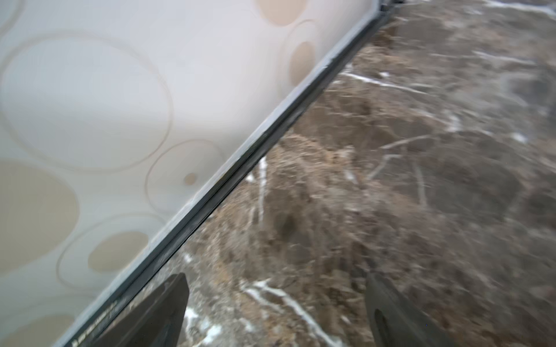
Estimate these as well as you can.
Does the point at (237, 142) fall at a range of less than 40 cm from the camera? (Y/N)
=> Y.
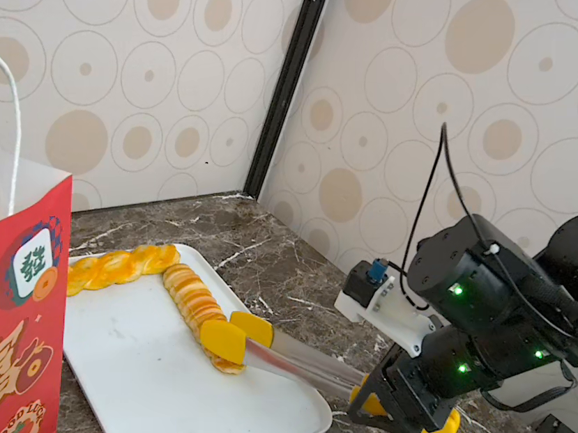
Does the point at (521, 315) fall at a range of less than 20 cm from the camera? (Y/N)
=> N.
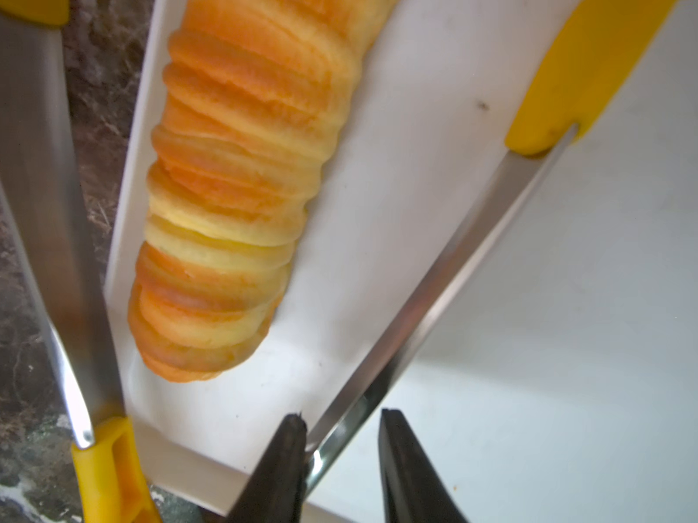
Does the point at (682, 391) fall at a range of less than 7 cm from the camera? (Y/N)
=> N.
